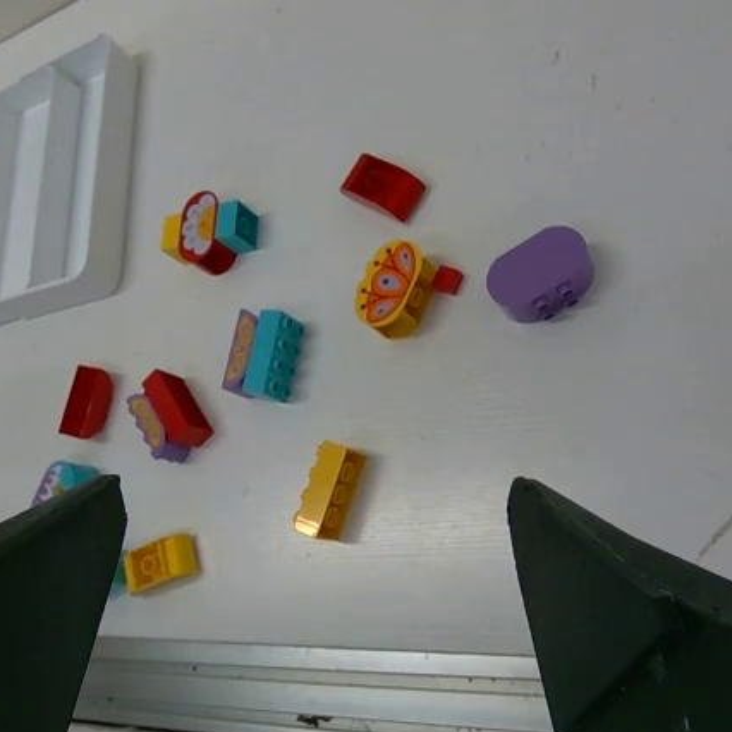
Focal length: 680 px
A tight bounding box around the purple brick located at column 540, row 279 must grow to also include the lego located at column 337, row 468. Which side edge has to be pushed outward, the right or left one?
left

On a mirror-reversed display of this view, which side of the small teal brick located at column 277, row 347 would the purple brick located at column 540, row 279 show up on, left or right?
left

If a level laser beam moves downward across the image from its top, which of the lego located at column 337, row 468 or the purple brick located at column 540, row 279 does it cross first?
the purple brick

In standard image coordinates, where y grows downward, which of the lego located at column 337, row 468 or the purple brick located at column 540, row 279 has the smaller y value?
the purple brick

